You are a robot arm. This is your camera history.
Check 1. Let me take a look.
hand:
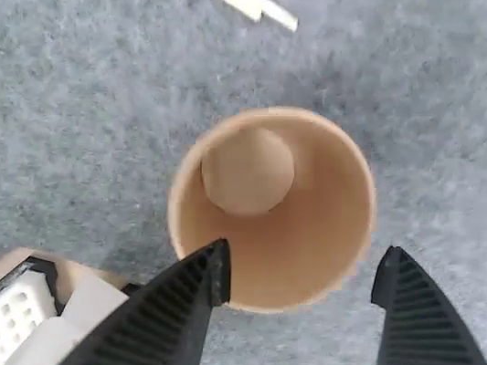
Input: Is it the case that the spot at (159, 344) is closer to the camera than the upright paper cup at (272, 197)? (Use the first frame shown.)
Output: yes
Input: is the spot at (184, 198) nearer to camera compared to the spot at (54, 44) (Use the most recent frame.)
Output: yes
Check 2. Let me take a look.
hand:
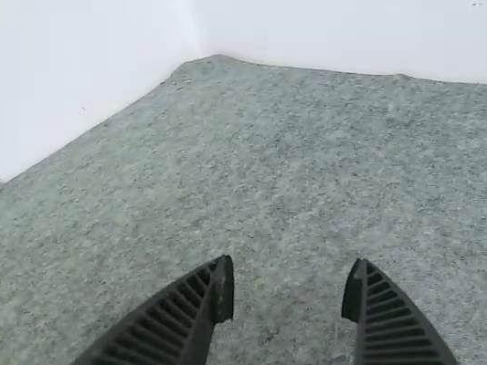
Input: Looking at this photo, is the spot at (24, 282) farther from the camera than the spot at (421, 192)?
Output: yes
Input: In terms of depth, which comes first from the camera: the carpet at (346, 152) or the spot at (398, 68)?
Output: Closer: the carpet at (346, 152)
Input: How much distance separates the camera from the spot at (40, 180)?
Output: The depth is 15 inches.
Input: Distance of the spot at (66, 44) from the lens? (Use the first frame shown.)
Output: 8 inches from the camera.
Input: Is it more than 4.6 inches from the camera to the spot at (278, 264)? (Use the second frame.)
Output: yes
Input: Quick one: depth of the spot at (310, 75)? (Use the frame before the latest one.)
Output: It's about 9 inches away.
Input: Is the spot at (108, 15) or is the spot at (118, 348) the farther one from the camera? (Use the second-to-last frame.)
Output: The more distant is the spot at (108, 15).
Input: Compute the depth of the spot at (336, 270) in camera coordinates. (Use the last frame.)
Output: Roughly 9 inches from the viewpoint.
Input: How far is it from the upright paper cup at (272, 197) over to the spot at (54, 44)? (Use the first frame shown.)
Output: Close to 5 inches.
